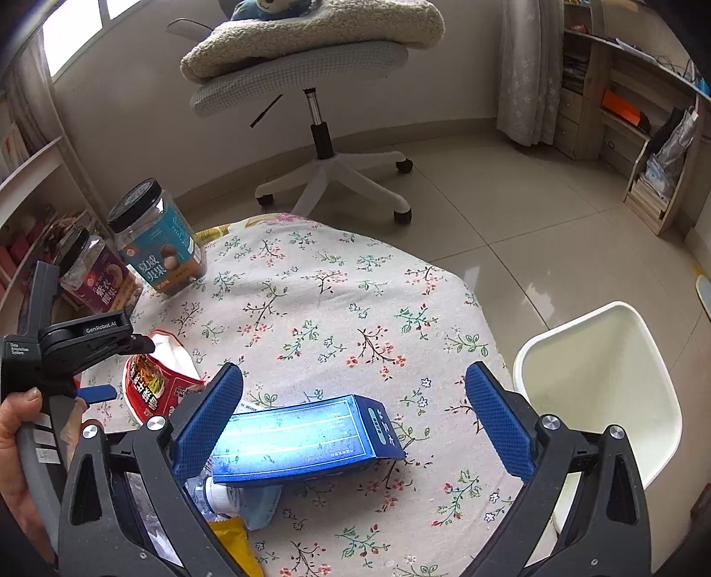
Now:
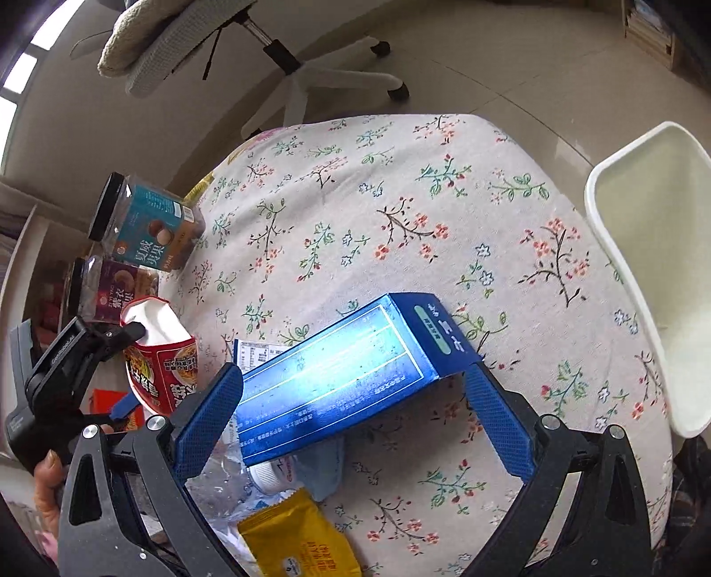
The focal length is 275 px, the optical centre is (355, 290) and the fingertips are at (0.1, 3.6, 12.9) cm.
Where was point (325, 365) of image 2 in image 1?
[295, 428]
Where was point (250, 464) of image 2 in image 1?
[214, 483]
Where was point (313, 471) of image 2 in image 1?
[255, 504]
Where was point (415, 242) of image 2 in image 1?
[378, 363]
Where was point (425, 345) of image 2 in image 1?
[371, 435]
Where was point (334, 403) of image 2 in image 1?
[299, 455]
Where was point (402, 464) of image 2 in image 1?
[325, 518]
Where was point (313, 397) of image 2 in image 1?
[281, 448]
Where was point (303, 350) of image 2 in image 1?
[281, 414]
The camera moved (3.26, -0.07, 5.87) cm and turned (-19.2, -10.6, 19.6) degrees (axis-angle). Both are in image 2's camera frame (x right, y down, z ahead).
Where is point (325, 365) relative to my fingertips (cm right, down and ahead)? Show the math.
Match in image 1: (295, 428)
Lens distortion: large, but it mostly cancels out here
Without the rotation = (295, 428) rotated by (19.2, 10.6, -19.6) degrees = (379, 329)
Shift in x = 379 - 325 = 54 px
Pixels from centre = 379 - 355 = 24 px
Depth = (focal length × move right - pixels from centre × move ahead) / shift = (275 × 3.26 - 24 × 5.87) / 54 = (896.5 - 140.88) / 54 = 755.62 / 54 = 14.0 cm
Right of the camera = (x - centre x) × depth / focal length = (325 - 355) × 14.0 / 275 = -1.5 cm
Down from the camera = (y - centre y) × depth / focal length = (365 - 290) × 14.0 / 275 = 3.8 cm
Offset = (right, down, depth) - fingertips = (-1.5, 3.8, 14.0) - (0.1, 3.6, 12.9) = (-1.6, 0.2, 1.1) cm
Between the fingers? maybe
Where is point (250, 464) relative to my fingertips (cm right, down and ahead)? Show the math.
Match in image 1: (214, 483)
Lens distortion: large, but it mostly cancels out here
Without the rotation = (214, 483) rotated by (19.2, 10.6, -19.6) degrees = (332, 383)
Shift in x = 332 - 250 = 82 px
Pixels from centre = 332 - 355 = -23 px
Depth = (focal length × move right - pixels from centre × move ahead) / shift = (275 × 3.26 - (-23) × 5.87) / 82 = (896.5 - (-135.01)) / 82 = 1031.51 / 82 = 12.6 cm
Right of the camera ≈ -6.1 cm
Down from the camera ≈ 10.1 cm
Offset = (right, down, depth) - fingertips = (-6.1, 10.1, 12.6) - (0.1, 3.6, 12.9) = (-6.2, 6.5, -0.3) cm
Between the fingers? no
